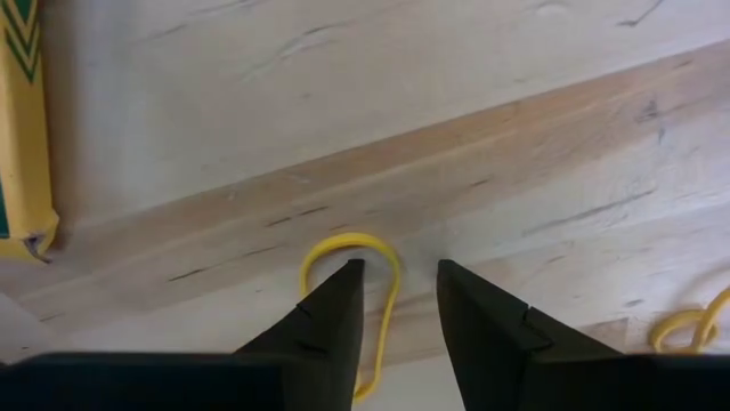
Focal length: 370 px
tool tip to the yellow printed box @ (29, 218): 9.2 centimeters.
